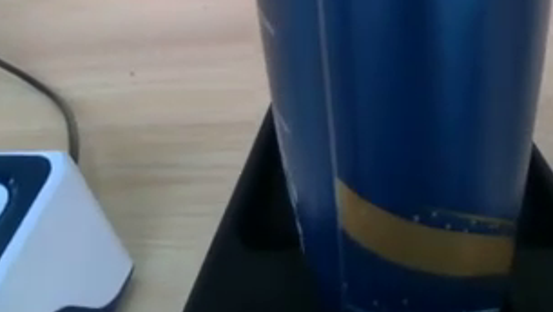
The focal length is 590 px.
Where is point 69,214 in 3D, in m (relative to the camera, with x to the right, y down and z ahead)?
(-0.071, 0.020, 0.217)

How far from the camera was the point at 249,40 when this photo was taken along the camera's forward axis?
1.260ft

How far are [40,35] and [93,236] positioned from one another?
279 millimetres

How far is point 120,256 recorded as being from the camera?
0.246 meters

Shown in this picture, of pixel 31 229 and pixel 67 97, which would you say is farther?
pixel 67 97

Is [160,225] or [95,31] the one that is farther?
[95,31]

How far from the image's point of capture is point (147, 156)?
31.8 centimetres

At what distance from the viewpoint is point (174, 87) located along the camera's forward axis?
1.181 ft

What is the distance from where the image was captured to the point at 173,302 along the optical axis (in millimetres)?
249

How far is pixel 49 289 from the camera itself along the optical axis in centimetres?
20.7

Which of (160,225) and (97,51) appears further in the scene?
(97,51)

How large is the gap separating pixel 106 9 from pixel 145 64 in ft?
0.352

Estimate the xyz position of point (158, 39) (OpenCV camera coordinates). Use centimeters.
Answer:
(-8.0, -8.1, 41.1)

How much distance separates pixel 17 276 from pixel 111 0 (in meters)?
0.331

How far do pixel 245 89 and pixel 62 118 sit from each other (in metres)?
0.111

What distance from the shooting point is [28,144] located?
1.146 ft

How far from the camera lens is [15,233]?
0.198 metres
